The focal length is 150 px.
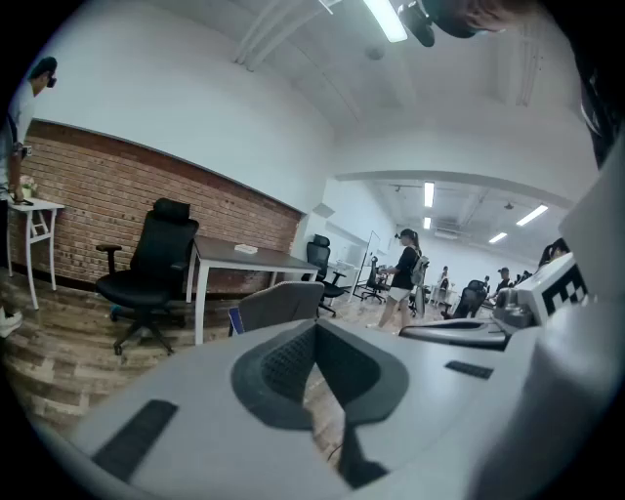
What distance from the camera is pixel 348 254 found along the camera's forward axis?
11.476ft

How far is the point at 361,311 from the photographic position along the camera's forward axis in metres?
2.578

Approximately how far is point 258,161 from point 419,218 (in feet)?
19.314

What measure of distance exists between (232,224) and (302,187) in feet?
3.495

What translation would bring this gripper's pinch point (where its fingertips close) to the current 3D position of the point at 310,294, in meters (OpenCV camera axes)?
(-0.023, 0.167, 0.581)

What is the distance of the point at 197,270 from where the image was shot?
1.349m

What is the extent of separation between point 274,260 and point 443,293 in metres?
5.520

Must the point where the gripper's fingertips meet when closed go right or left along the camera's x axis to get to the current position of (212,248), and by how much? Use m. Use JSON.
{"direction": "left", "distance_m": 0.768}

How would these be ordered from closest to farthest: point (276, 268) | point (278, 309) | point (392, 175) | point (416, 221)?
point (278, 309)
point (276, 268)
point (392, 175)
point (416, 221)

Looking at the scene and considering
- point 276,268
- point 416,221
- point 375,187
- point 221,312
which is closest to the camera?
point 276,268

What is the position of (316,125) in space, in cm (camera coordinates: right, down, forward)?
(5.9, -193.2, 190.2)

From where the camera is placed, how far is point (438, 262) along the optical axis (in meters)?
4.666

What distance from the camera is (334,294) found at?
185.1cm

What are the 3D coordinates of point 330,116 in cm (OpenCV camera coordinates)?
(28.6, -217.4, 192.4)

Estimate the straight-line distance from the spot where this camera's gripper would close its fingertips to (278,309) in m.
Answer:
0.560

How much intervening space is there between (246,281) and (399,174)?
7.874 ft

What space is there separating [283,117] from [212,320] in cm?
248.3

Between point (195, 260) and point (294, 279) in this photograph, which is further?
point (294, 279)

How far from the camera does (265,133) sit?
1.409 m

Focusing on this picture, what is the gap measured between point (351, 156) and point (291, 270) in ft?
6.097

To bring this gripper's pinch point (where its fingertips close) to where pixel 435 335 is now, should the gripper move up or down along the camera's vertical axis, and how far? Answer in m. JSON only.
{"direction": "down", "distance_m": 0.026}

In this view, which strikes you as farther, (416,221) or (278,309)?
(416,221)

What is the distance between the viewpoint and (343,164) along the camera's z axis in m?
2.034

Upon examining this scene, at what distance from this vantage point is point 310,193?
2.125 metres

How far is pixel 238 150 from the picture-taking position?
4.185 ft

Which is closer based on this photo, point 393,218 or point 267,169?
point 267,169

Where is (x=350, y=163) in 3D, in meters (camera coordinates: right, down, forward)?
(0.543, -1.257, 1.953)
